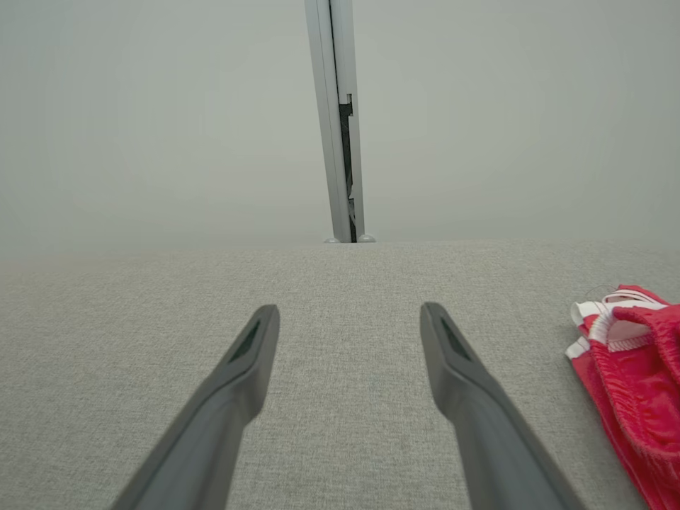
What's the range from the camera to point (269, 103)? 0.624 meters
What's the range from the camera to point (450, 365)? 0.079 meters
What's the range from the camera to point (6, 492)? 0.175 meters
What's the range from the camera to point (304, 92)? 0.610 meters
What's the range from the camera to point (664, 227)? 0.637 meters
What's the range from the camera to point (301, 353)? 0.249 meters
